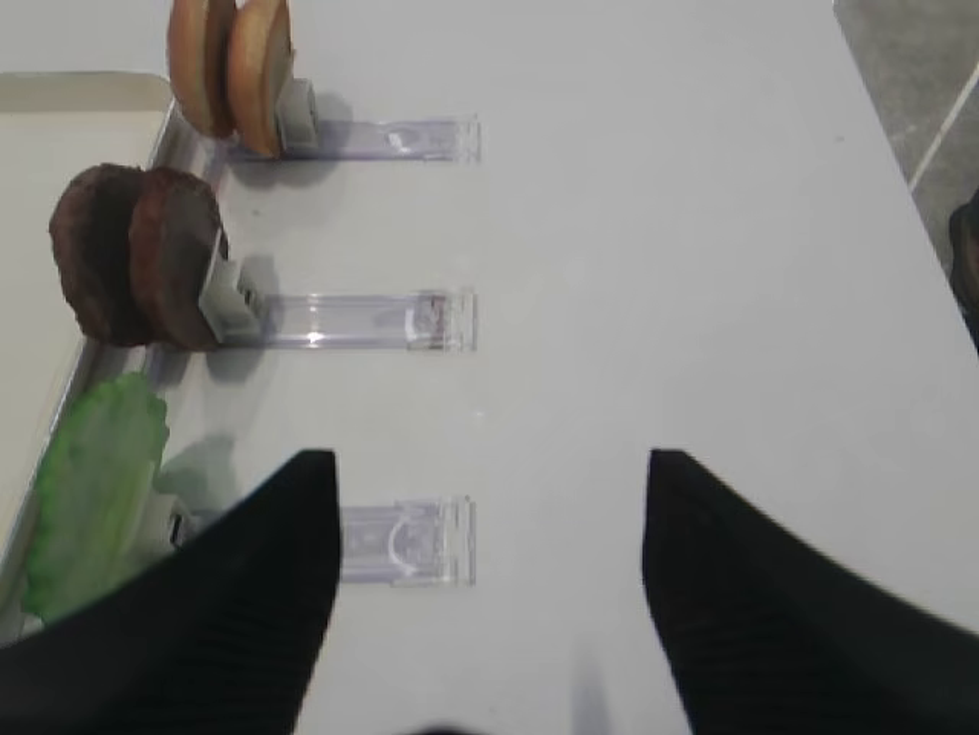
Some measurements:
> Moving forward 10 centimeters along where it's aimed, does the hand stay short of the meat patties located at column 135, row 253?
Yes.
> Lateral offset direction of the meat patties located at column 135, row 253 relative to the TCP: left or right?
Left.
